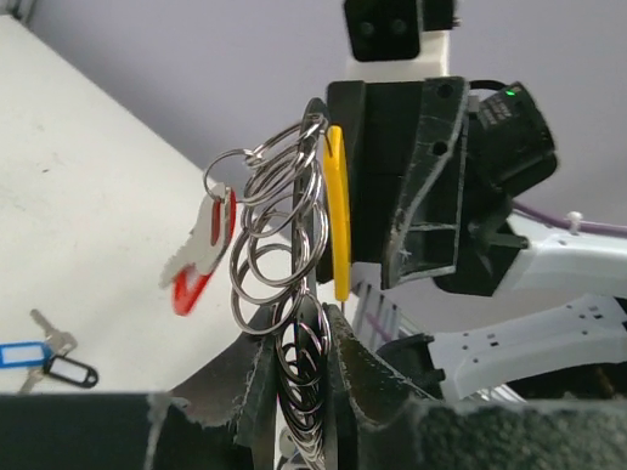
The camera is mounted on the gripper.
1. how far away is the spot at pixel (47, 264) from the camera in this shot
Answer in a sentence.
From where the picture was taken, the spot at pixel (47, 264) is about 470 millimetres away.
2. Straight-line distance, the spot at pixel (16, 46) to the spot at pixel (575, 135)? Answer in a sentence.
Taking depth into account, the spot at pixel (16, 46) and the spot at pixel (575, 135) are 779 millimetres apart.
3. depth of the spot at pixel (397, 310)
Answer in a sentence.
The distance between the lens and the spot at pixel (397, 310) is 845 millimetres.
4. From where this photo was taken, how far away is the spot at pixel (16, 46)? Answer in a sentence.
From the lens, the spot at pixel (16, 46) is about 674 millimetres away.
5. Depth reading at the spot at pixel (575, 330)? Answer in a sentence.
Measured from the camera, the spot at pixel (575, 330) is 469 millimetres away.
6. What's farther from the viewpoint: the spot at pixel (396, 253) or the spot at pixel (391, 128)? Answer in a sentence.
Between the spot at pixel (396, 253) and the spot at pixel (391, 128), the greater distance from the camera belongs to the spot at pixel (391, 128).
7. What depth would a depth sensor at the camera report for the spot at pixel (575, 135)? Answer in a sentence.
Measured from the camera, the spot at pixel (575, 135) is 632 millimetres away.
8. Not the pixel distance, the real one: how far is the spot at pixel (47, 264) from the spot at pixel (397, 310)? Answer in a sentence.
The 3D distance between the spot at pixel (47, 264) and the spot at pixel (397, 310) comes to 570 millimetres.
